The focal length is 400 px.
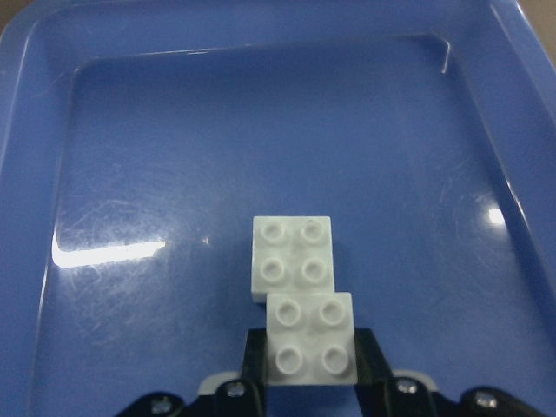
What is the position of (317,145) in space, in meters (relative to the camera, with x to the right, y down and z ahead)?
(0.018, -0.031, 0.205)

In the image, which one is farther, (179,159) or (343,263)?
(179,159)

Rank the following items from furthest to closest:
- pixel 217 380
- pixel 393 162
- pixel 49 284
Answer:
1. pixel 393 162
2. pixel 49 284
3. pixel 217 380

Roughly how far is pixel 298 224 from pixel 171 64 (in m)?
0.131

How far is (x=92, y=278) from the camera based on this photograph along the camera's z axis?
0.572 ft

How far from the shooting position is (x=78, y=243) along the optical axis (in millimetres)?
181

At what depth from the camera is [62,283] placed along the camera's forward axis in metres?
0.173

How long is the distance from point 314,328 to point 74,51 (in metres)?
0.197

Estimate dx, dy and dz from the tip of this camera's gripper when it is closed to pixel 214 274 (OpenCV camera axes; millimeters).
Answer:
(-41, -30, 16)

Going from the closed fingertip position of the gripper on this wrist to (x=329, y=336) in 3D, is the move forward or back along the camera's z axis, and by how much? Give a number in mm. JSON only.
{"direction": "back", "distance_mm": 18}

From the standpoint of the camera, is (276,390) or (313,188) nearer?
(276,390)

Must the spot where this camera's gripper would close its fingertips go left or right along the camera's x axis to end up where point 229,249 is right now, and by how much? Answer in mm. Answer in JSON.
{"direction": "left", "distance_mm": 35}

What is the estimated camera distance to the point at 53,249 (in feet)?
0.591

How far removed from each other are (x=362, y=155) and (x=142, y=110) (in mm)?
119

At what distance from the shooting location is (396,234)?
0.184 m

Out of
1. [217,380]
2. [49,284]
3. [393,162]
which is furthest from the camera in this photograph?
[393,162]

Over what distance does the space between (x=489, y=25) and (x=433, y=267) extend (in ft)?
0.441

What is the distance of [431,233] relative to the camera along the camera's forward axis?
184mm

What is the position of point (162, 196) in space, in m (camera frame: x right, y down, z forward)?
(-0.058, -0.004, 0.192)

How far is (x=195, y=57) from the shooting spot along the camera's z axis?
9.11 inches

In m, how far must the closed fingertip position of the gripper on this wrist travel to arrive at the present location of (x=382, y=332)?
0.031

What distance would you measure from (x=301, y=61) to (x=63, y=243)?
0.514 ft

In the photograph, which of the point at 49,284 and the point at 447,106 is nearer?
the point at 49,284

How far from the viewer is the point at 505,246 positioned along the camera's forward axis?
7.13 inches

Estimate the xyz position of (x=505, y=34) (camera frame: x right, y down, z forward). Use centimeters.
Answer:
(11.2, -8.7, 20.2)

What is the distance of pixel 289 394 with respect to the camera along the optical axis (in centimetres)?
15.4
